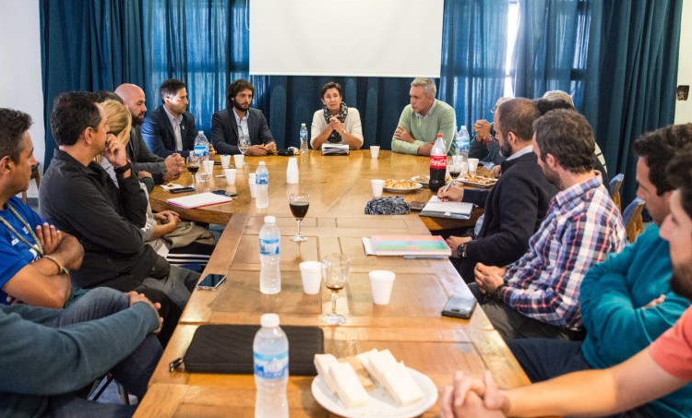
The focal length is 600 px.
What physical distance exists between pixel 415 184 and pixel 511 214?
94 centimetres

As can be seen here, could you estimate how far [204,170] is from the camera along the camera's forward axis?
351 centimetres

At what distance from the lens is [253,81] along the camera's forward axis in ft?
18.4

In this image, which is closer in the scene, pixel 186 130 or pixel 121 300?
pixel 121 300

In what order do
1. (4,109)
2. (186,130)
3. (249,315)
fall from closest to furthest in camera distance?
(249,315), (4,109), (186,130)

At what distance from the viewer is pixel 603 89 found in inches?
221

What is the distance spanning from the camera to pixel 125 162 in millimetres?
2636

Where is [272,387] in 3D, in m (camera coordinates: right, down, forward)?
(-0.14, 0.33, 1.13)

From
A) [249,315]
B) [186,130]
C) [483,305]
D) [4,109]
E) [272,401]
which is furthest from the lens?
[186,130]

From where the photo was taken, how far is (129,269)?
236 cm

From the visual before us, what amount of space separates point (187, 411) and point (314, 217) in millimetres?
1543

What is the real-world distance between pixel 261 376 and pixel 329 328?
43cm

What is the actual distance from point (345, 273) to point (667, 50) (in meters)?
5.15

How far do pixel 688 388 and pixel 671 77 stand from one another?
16.1 ft

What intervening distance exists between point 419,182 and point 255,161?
126 centimetres

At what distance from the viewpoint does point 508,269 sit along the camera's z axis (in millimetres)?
2311

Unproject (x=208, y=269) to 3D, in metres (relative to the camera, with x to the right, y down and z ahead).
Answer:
(-0.44, 0.20, 1.92)

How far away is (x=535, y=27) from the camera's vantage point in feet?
17.7

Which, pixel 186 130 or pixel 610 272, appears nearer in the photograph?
pixel 610 272

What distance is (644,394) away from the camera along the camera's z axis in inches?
50.6

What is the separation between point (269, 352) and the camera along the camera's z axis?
1.09 m

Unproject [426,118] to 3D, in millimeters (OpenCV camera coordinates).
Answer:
(658, -743, 4945)

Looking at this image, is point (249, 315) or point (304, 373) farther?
point (249, 315)
